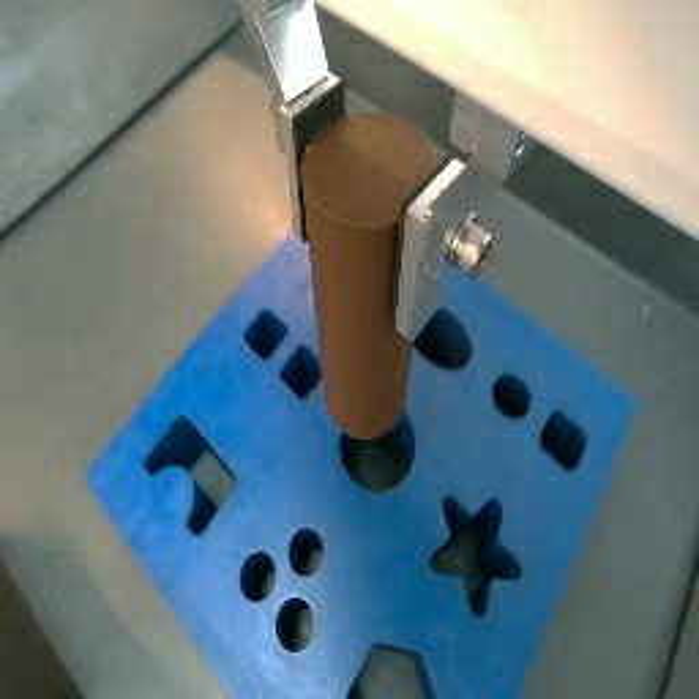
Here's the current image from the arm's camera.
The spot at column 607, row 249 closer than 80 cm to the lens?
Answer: Yes
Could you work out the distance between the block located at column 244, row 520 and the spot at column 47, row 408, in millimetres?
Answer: About 186 mm
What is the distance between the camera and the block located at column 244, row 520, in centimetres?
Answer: About 22.5 cm
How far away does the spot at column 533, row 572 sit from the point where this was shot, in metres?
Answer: About 0.211 m
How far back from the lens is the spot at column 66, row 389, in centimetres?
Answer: About 31.3 cm
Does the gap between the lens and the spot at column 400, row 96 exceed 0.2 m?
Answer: Yes
